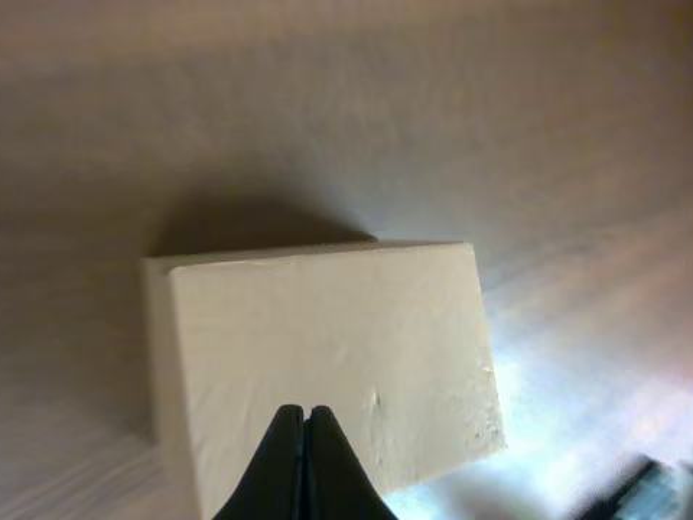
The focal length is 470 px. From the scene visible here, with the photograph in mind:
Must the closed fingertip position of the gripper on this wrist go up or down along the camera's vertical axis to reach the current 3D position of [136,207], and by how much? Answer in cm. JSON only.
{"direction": "up", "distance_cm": 6.8}

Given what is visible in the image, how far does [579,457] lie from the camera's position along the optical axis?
1.910ft

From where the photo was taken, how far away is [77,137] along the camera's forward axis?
27.3cm

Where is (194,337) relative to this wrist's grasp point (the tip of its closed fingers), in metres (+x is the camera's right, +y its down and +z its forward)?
(-0.065, 0.002, 0.122)

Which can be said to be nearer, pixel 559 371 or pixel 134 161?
pixel 134 161

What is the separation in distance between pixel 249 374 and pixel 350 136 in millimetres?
218

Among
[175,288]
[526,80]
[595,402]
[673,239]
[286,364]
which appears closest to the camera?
[175,288]

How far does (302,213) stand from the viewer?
14.08 inches

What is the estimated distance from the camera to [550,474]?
1.817ft

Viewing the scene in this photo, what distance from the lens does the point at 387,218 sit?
0.401 meters

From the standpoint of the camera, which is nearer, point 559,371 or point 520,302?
point 520,302

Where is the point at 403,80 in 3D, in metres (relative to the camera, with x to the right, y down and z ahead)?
(0.048, -0.152, 0.400)

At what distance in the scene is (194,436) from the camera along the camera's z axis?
21.9cm

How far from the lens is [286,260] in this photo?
24.2cm

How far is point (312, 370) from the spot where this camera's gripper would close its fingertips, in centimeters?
15.9

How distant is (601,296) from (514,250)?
17.1 cm

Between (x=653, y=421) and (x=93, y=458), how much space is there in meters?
0.709

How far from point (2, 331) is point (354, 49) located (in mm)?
315

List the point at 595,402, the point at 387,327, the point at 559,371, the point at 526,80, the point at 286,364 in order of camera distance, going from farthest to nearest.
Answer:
the point at 595,402
the point at 559,371
the point at 526,80
the point at 387,327
the point at 286,364

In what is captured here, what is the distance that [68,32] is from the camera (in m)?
0.266

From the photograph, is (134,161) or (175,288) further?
(134,161)

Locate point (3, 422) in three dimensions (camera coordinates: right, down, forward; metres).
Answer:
(-0.203, 0.096, 0.261)

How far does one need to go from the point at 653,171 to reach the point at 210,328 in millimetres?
628

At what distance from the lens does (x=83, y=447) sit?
11.24 inches

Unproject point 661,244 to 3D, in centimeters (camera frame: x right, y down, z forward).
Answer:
(42.0, -2.0, 64.9)

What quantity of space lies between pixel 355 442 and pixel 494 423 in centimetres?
9.9

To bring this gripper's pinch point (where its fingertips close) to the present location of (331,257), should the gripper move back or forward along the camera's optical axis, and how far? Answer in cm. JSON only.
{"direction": "forward", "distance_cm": 16.1}
